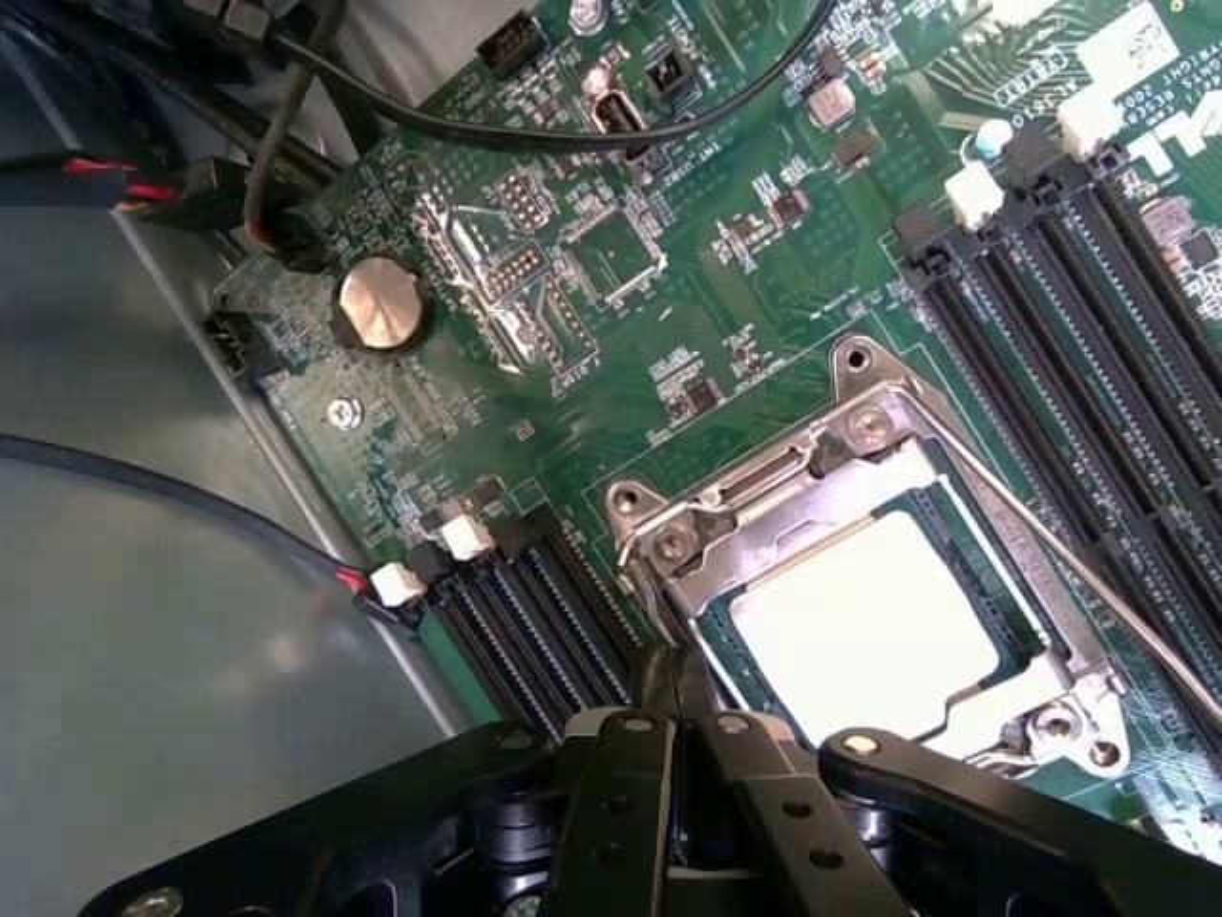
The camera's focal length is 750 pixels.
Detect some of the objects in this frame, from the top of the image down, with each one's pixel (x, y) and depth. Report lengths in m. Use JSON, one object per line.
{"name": "black cable", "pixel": [300, 77], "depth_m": 0.141}
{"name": "black cable", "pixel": [298, 165], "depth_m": 0.178}
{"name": "black memory slot", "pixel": [1156, 297], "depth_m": 0.134}
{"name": "green motherboard", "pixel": [657, 318], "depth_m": 0.158}
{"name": "black memory slot", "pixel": [1035, 337], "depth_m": 0.139}

